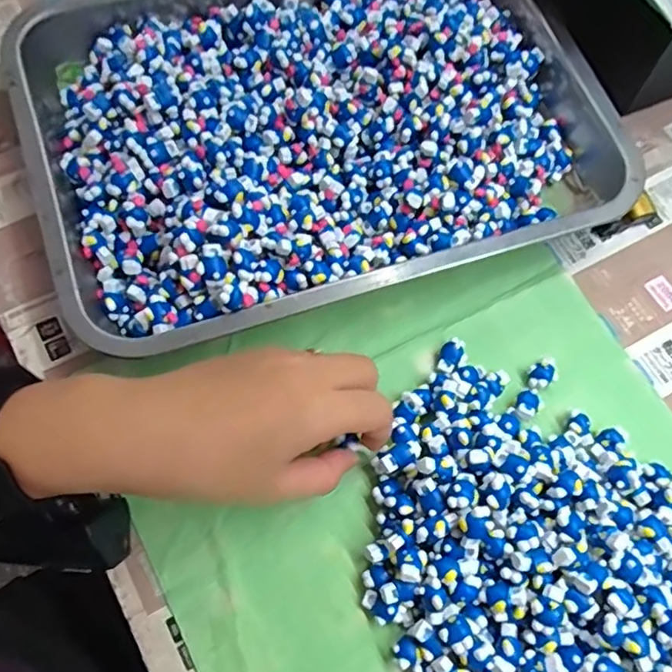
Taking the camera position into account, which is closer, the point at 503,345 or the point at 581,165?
the point at 503,345

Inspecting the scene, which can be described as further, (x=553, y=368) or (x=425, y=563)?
(x=553, y=368)

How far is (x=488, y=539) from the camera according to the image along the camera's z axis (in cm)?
26.9

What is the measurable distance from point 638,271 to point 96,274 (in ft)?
1.10

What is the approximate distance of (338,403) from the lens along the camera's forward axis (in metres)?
0.24

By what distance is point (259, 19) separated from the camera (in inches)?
15.52

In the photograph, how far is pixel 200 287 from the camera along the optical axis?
0.31 meters

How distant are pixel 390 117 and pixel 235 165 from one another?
0.10 meters

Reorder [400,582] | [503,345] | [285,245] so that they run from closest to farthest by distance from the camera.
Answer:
[400,582]
[285,245]
[503,345]

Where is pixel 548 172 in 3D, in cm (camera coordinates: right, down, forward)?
(13.8, -10.3, 38.4)

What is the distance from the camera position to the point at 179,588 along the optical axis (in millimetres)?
284

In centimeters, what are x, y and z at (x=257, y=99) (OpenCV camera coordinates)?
(-4.8, -14.2, 37.6)

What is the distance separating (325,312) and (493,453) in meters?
0.13

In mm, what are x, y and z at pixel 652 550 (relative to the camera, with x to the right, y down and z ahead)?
(159, 108, 273)

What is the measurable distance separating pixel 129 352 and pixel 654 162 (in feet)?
1.22

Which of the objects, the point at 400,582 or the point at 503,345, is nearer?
the point at 400,582

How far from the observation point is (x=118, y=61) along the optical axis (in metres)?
0.40

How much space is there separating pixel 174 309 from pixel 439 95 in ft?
0.69

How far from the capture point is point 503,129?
381 millimetres

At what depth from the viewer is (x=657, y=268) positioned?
37.8 centimetres

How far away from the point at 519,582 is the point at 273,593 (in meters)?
0.12

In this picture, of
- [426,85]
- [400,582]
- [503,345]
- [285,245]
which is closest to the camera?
[400,582]

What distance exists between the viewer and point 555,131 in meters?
0.40
